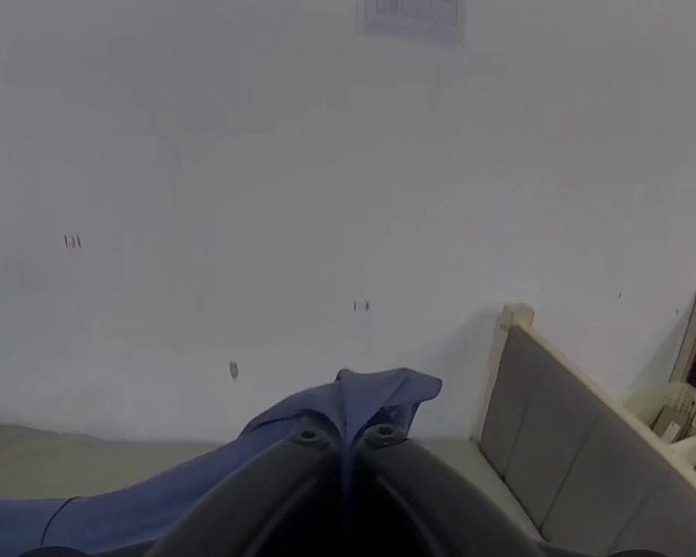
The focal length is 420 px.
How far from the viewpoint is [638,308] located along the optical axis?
1.071 metres

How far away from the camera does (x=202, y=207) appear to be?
0.777 m

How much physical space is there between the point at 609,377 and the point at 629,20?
3.352ft

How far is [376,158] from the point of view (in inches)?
31.60

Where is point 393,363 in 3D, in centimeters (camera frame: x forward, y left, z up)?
(96.1, -10.3, -19.6)

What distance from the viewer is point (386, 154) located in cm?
80.4

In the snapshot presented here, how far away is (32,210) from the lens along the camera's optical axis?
27.99 inches

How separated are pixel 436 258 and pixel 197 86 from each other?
59.8 centimetres

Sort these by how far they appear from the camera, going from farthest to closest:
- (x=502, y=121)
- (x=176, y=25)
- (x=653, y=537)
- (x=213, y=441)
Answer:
1. (x=213, y=441)
2. (x=502, y=121)
3. (x=176, y=25)
4. (x=653, y=537)

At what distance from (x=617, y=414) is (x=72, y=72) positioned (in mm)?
1134

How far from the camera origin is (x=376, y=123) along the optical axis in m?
0.780

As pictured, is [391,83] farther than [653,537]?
Yes

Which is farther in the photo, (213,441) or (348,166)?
(213,441)

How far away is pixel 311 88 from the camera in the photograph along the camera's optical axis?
0.738 metres

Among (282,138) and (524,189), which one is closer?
(282,138)

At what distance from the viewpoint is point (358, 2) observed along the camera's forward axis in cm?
69.4

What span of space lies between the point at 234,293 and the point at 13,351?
0.577 meters

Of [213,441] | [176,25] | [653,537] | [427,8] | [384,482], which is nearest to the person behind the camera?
[384,482]

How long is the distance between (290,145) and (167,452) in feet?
2.359

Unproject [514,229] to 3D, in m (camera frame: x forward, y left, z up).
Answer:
(0.906, -0.378, 0.105)

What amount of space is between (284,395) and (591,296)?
82.3 cm

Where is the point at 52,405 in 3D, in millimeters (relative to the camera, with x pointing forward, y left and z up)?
(851, 716, -330)

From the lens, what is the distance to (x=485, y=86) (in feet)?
2.587
